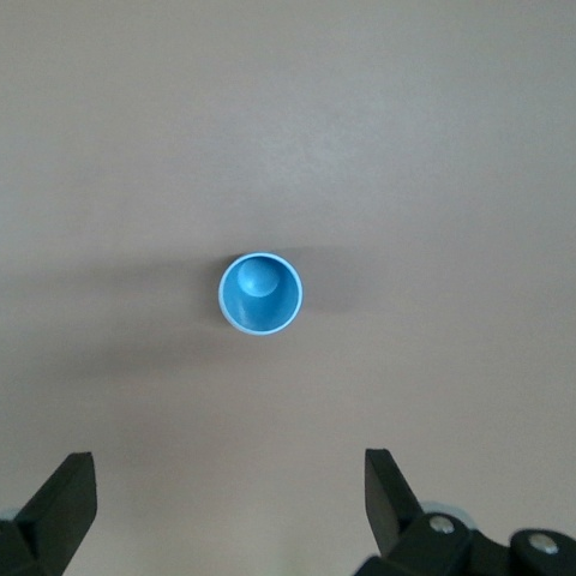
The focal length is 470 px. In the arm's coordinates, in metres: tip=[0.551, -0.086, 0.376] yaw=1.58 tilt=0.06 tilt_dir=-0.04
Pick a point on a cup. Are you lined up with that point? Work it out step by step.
Cup: at (261, 293)
Spot straight below the gripper: (249, 282)
Gap right in the picture ≈ 0.014 m
Gap up in the picture ≈ -0.012 m
Picture right, in the arm's axes = (cos(yaw), sin(yaw)) = (cos(1.58), sin(1.58)) = (-0.009, 1.000)
Picture up, in the arm's axes = (-sin(yaw), cos(yaw)) = (-1.000, -0.009)
Move = gap right · picture right + gap up · picture up = 0.014 · (-0.009, 1.000) + (-0.012) · (-1.000, -0.009) = (0.012, 0.014) m
Goal = tip + move = (0.551, -0.086) + (0.012, 0.014) = (0.563, -0.072) m
Distance to move = √(0.012² + 0.014²) = 0.018 m
Lined up (within 0.02 m)? 0.018 < 0.02, so yes
